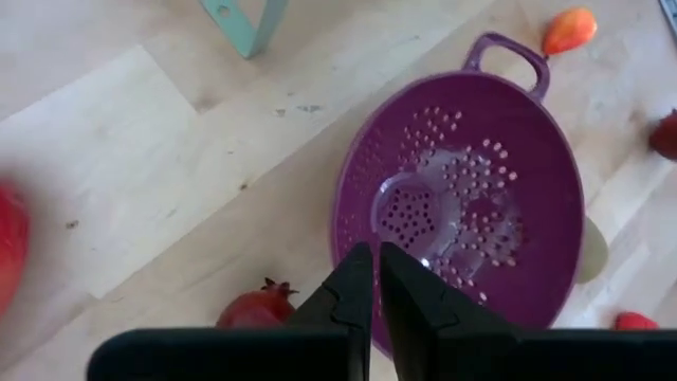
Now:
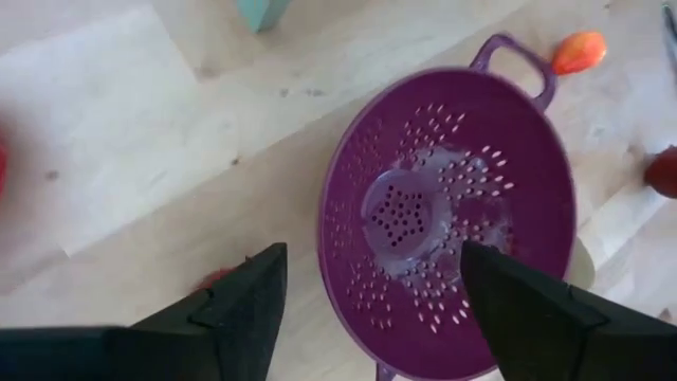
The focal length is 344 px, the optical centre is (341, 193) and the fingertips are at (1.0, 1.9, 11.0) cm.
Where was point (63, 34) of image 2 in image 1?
[65, 88]
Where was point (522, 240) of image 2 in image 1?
[531, 229]
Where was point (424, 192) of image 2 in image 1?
[431, 191]
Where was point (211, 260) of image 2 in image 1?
[232, 286]
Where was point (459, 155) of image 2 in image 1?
[461, 152]
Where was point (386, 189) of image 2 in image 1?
[393, 194]
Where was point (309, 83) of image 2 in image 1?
[304, 99]
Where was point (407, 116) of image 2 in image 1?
[406, 122]
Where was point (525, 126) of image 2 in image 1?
[524, 119]
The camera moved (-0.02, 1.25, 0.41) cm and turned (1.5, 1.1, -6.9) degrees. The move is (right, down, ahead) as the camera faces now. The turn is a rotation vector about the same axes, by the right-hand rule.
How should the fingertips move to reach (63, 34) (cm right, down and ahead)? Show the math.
In image 1: (65, 88)
Lens distortion: small
With the camera's turn undone = (65, 88) rotated by (-1.5, -1.1, 6.9) degrees = (71, 63)
Disparity in y = 63 - 34 = 29 px
Pixels from centre = 63 - 193 = -130 px
Depth = (focal length · move down - pixels from centre · move ahead) / disparity = (344 · 1.25 - (-130) · 0.41) / 29 = (430 - (-53.3)) / 29 = 483.3 / 29 = 16.7 cm
Right of the camera ≈ -13.7 cm
Down from the camera ≈ -7.9 cm
From the fingertips = (right, down, depth) - fingertips = (-13.7, -7.9, 16.7) - (1.0, 1.9, 11.0) = (-14.7, -9.8, 5.7) cm
Between the fingers? no
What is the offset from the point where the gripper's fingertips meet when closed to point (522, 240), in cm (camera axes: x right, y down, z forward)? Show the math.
In image 1: (531, 229)
Lens distortion: small
With the camera's turn undone = (531, 229) rotated by (-1.5, -1.1, 6.9) degrees = (517, 260)
Disparity in y = 260 - 240 = 20 px
Pixels from centre = 260 - 193 = 67 px
Depth = (focal length · move down - pixels from centre · move ahead) / disparity = (344 · 1.25 - 67 · 0.41) / 20 = (430 - 27.47) / 20 = 402.53 / 20 = 20.1 cm
Right of the camera = (x - centre x) · depth / focal length = (522 - 341) · 20.1 / 344 = 10.6 cm
Down from the camera = (y - centre y) · depth / focal length = (240 - 193) · 20.1 / 344 = 2.7 cm
From the fingertips = (right, down, depth) - fingertips = (10.6, 2.7, 20.1) - (1.0, 1.9, 11.0) = (9.6, 0.8, 9.1) cm
Between the fingers? no
